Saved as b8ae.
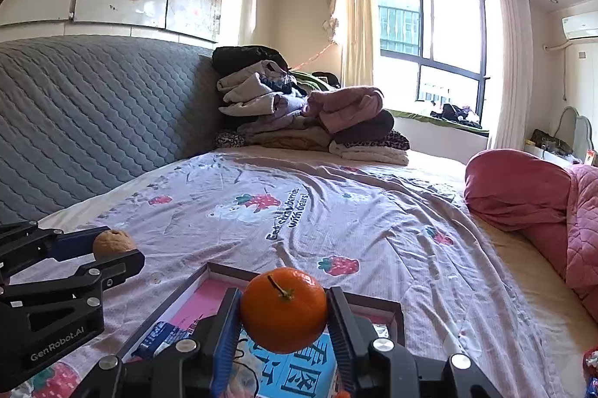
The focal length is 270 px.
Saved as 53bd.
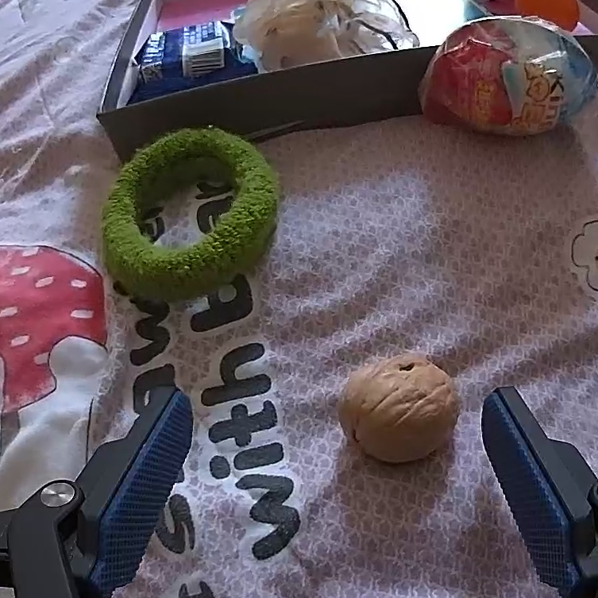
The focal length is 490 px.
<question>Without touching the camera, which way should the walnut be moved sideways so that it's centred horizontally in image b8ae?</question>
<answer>Right</answer>
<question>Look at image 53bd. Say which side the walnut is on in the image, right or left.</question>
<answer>Right</answer>
